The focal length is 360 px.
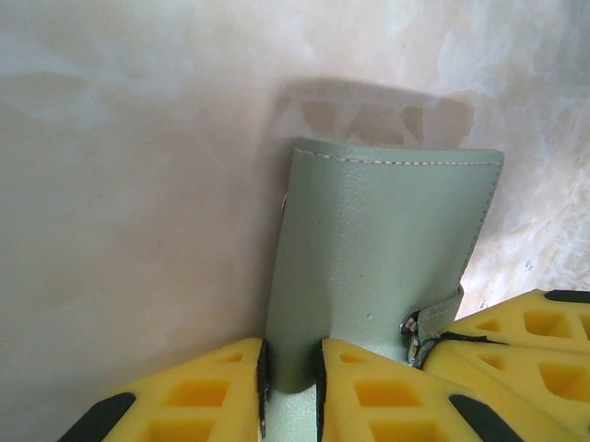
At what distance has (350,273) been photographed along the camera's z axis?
0.280 ft

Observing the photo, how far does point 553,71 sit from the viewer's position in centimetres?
15.0

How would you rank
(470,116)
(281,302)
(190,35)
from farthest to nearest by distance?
(470,116), (281,302), (190,35)

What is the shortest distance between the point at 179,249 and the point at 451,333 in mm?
77

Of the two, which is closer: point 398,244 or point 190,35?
point 190,35

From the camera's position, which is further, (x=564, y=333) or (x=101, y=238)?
(x=564, y=333)

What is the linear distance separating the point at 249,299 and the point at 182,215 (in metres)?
0.03

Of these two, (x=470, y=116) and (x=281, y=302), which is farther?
(x=470, y=116)

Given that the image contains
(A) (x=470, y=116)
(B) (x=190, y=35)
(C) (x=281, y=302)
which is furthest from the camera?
(A) (x=470, y=116)

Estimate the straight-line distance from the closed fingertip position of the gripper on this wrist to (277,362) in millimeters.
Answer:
6

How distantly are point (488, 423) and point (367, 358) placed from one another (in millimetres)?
26

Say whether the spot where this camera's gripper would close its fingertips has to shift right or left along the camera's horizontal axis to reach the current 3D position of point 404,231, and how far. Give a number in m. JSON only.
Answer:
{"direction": "right", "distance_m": 0.028}

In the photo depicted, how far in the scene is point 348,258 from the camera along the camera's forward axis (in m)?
0.08

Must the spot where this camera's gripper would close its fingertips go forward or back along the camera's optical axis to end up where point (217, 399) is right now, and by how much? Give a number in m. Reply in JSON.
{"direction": "back", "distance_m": 0.023}

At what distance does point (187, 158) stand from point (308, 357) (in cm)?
5.5

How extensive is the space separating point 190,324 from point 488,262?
0.16m

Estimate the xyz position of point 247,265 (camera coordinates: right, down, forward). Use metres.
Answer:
(-0.010, 0.010, 0.087)

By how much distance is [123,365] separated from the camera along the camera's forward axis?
0.249 ft

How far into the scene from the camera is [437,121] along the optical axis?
11.3 cm

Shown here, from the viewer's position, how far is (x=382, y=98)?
0.09 meters

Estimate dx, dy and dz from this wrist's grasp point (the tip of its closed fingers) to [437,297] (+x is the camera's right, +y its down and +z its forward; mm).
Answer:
(46, -11, 19)

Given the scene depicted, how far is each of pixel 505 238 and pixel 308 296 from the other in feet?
0.49

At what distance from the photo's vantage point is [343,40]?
8.0cm

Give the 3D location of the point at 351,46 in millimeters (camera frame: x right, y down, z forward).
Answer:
(14, -41, 83)

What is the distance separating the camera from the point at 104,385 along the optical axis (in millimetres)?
75

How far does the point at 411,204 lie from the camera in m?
0.09

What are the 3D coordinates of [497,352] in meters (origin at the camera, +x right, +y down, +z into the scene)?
(0.053, 0.033, 0.092)
